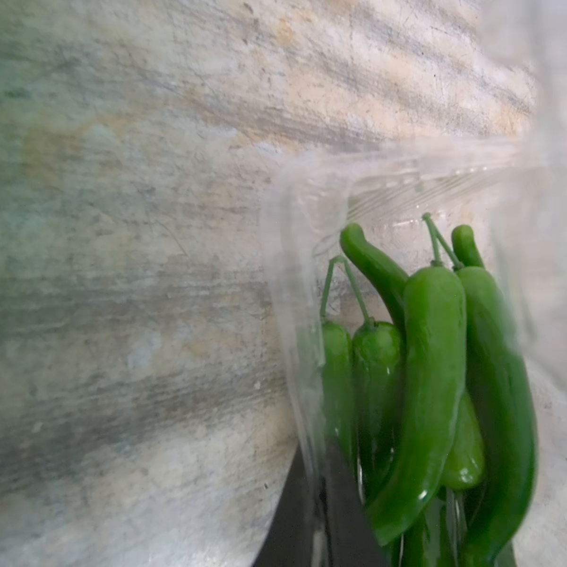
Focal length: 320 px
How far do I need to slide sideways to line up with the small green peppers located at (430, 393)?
2.9 cm to the right.
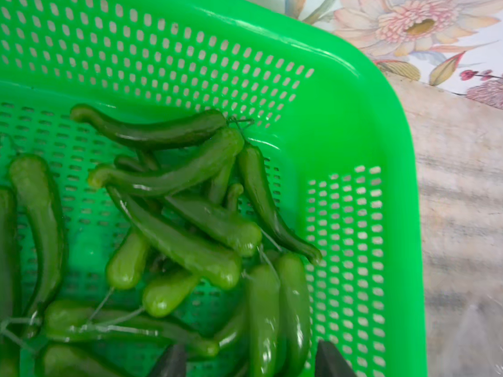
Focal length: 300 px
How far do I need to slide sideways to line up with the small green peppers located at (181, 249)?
4.2 cm to the left.
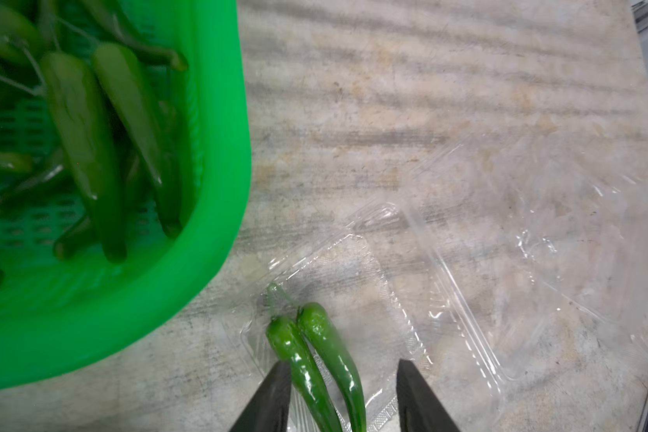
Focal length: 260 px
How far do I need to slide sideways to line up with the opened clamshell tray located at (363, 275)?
1.5 cm to the right.
